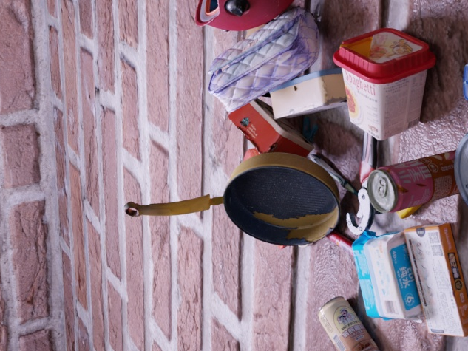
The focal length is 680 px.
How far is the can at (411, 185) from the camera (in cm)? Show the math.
Endpoints: (368, 194), (454, 174)
Actual size ~ 11.3 cm
Size in pixels = sqrt((454 - 368)**2 + (194 - 174)**2) = 88 px
Distance from the camera = focal length * actual size / size in pixels = 680 * 11.3 / 88 = 87.3 cm
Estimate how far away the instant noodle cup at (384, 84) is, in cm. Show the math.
Endpoints: (384, 27), (384, 140)
Actual size ~ 15.7 cm
Size in pixels = 140 - 27 = 113 px
Distance from the camera = focal length * actual size / size in pixels = 680 * 15.7 / 113 = 94.5 cm
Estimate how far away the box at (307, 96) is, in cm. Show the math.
Endpoints: (271, 102), (344, 85)
Actual size ~ 12.1 cm
Size in pixels = sqrt((344 - 271)**2 + (102 - 85)**2) = 75 px
Distance from the camera = focal length * actual size / size in pixels = 680 * 12.1 / 75 = 109.7 cm
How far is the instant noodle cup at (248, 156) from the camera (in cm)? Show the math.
Endpoints: (245, 151), (284, 248)
Actual size ~ 19.6 cm
Size in pixels = sqrt((284 - 245)**2 + (248 - 151)**2) = 105 px
Distance from the camera = focal length * actual size / size in pixels = 680 * 19.6 / 105 = 126.9 cm
